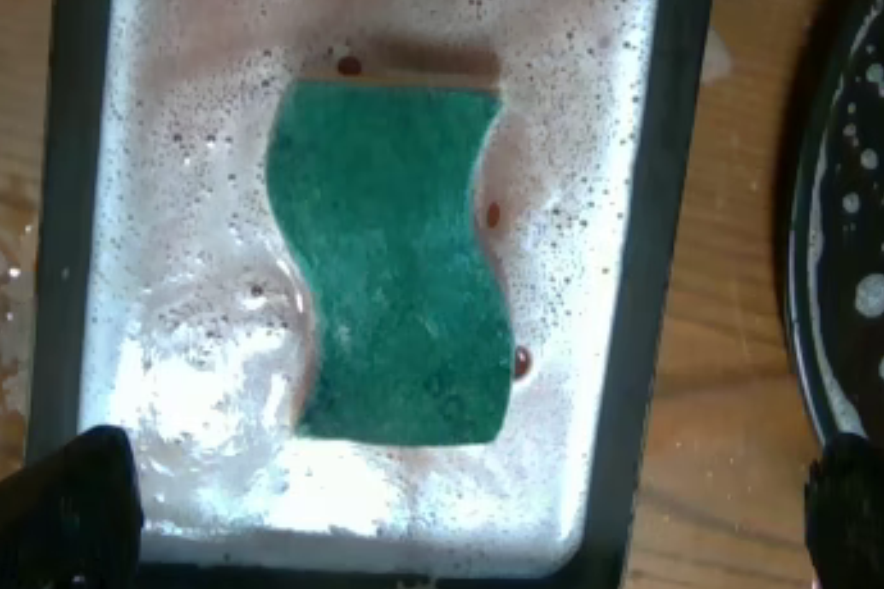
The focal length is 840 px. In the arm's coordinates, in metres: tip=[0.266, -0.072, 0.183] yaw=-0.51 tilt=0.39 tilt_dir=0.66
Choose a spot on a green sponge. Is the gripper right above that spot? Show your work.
Green sponge: at (375, 144)
Where the gripper would land: (389, 237)
Error right in the picture ~ -0.004 m
Error up in the picture ~ 0.028 m
Picture right, in the arm's axes = (cos(yaw), sin(yaw)) = (cos(-0.51), sin(-0.51)) = (0.873, -0.488)
Picture up, in the arm's axes = (-sin(yaw), cos(yaw)) = (0.488, 0.873)
Move = error right * picture right + error up * picture up = -0.004 * (0.873, -0.488) + 0.028 * (0.488, 0.873) = (0.010, 0.026) m
New position = tip + move = (0.266, -0.072) + (0.010, 0.026) = (0.276, -0.046) m
Distance to move = sqrt(0.010**2 + 0.026**2) = 0.028 m
Lined up (within 0.02 m)? 0.028 >= 0.02, so no
